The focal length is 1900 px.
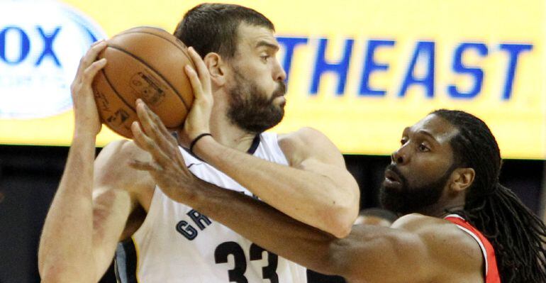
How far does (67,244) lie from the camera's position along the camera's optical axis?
5898mm

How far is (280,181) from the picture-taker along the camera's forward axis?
6121 mm

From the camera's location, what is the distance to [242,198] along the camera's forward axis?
657 centimetres

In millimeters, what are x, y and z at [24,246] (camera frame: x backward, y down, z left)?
(-12695, 702, 1662)

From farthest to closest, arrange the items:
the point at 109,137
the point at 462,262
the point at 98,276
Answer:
the point at 109,137 → the point at 462,262 → the point at 98,276

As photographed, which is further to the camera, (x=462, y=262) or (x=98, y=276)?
(x=462, y=262)

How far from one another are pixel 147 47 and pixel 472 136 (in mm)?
2103

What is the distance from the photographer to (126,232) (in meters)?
6.51

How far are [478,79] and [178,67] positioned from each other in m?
6.92

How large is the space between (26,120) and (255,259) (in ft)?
19.4

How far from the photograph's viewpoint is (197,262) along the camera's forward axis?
6336mm

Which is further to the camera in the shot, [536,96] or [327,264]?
[536,96]

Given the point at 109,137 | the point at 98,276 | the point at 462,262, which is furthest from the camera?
the point at 109,137

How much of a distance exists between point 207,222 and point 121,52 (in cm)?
75

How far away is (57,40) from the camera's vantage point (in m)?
12.3

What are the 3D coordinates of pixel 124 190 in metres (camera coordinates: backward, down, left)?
(-6.30, 0.16, 0.49)

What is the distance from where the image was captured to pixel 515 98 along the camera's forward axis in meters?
12.8

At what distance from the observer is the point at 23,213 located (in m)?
12.6

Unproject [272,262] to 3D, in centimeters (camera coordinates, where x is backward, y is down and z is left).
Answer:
(-666, 43, 0)

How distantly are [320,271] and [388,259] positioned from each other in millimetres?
304

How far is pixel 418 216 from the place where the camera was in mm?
7535

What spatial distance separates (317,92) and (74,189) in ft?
22.0
